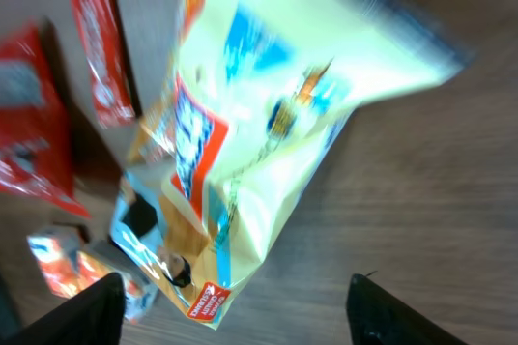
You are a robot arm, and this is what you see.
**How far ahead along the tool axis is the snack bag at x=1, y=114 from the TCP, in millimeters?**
146 mm.

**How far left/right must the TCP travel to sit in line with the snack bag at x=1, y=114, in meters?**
Left 0.168 m.

